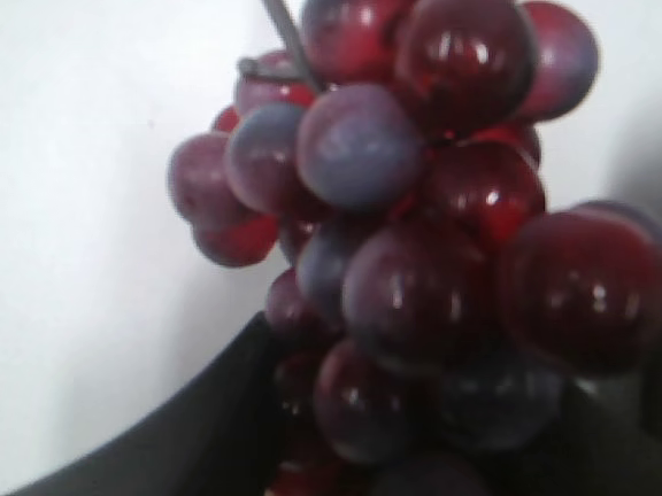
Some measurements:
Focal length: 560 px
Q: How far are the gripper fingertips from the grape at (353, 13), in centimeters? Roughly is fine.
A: approx 7 cm
